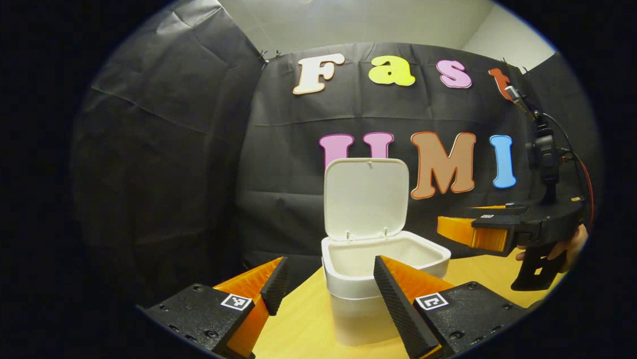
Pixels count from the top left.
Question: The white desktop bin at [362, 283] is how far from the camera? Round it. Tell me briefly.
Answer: Around 7 inches.

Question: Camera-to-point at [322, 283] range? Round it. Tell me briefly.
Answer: Somewhere near 21 inches.

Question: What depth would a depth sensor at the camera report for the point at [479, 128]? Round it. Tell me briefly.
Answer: Looks like 20 inches.

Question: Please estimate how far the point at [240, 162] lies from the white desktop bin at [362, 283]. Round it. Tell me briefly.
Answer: Just about 31 inches.

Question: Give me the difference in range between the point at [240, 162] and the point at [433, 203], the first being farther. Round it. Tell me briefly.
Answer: The gap is 7 inches.

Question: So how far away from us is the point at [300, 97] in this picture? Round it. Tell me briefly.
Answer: 32 inches or so.

